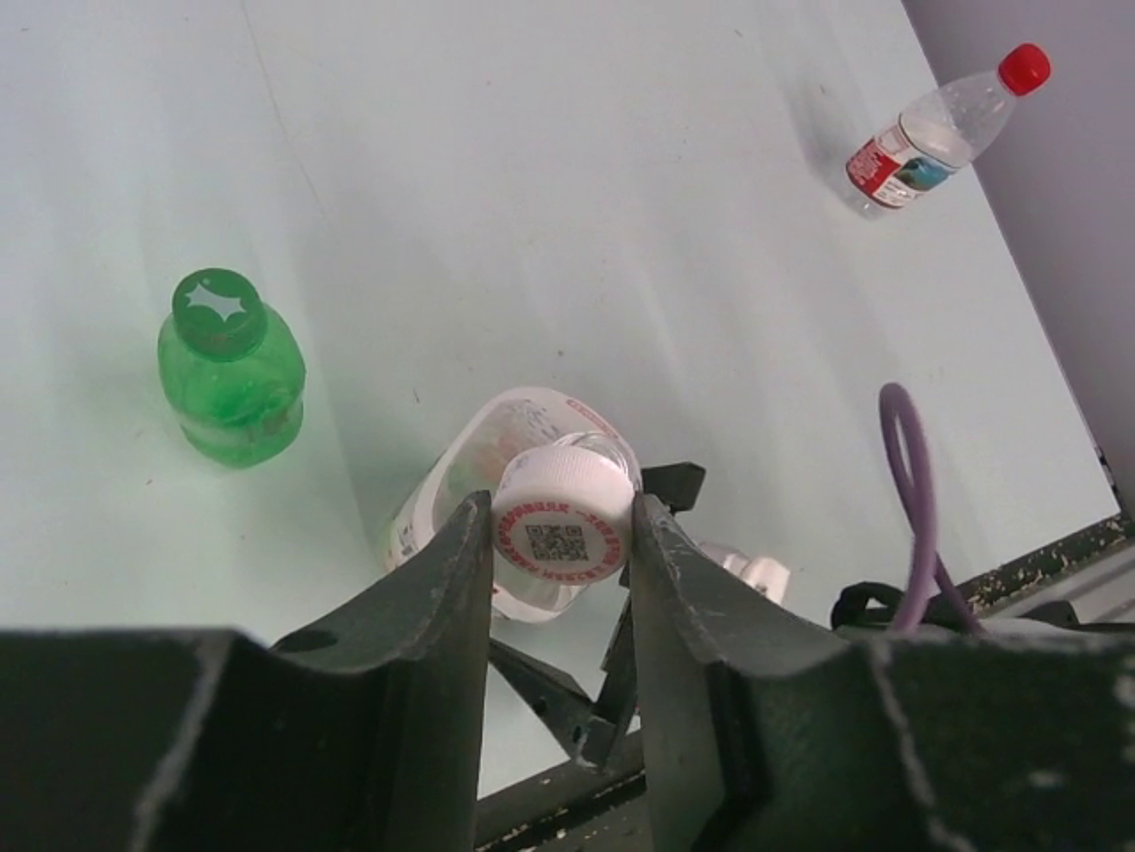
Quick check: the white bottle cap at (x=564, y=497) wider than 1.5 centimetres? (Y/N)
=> Y
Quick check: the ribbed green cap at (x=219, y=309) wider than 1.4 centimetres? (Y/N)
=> Y
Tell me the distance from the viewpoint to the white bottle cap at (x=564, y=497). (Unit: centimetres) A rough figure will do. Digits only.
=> 13
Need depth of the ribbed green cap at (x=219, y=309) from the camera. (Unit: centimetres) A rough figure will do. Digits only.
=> 25
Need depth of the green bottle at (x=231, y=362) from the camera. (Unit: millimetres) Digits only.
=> 272
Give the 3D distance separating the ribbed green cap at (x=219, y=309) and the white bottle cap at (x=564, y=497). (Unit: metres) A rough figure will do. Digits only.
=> 0.18
